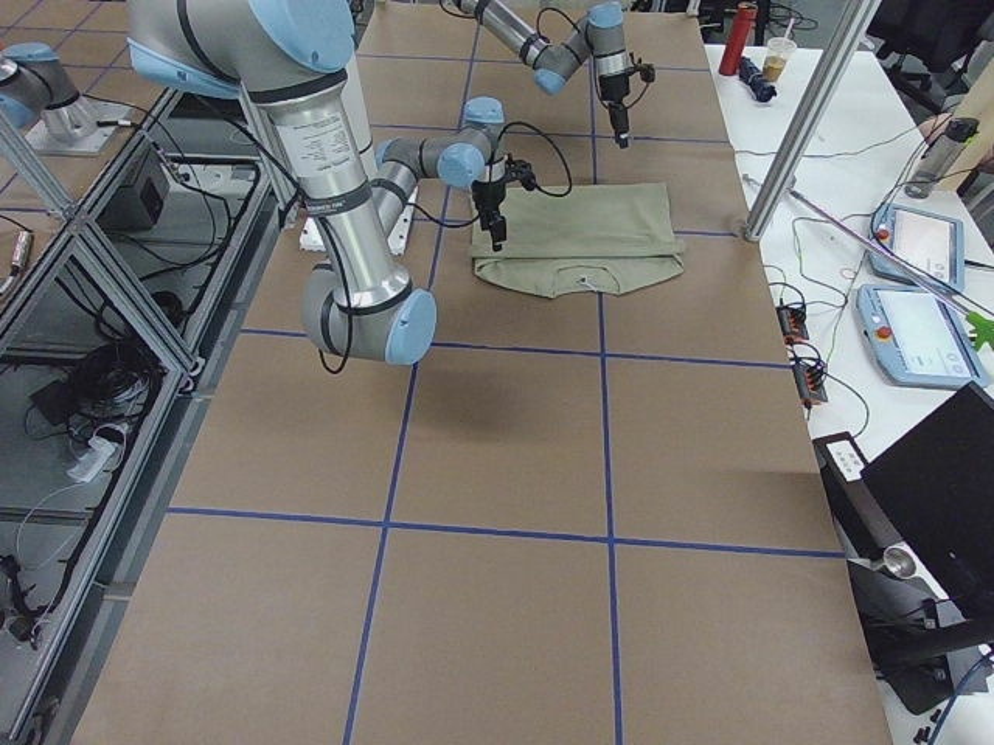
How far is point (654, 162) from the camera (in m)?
1.627
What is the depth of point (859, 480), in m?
1.087
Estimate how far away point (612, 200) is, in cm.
151.2
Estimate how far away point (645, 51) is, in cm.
198.4
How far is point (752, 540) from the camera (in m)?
1.005
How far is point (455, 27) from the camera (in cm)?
206.8
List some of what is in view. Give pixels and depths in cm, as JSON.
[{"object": "clear water bottle", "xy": [941, 151], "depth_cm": 164.0}, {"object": "red cylindrical bottle", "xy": [741, 27], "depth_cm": 194.5}, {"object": "folded dark blue umbrella", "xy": [749, 73], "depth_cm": 203.0}, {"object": "aluminium frame post", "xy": [848, 31], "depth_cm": 102.5}, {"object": "black box device", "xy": [142, 199], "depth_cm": 241.9}, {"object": "iced coffee cup", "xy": [778, 51], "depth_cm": 201.8}]
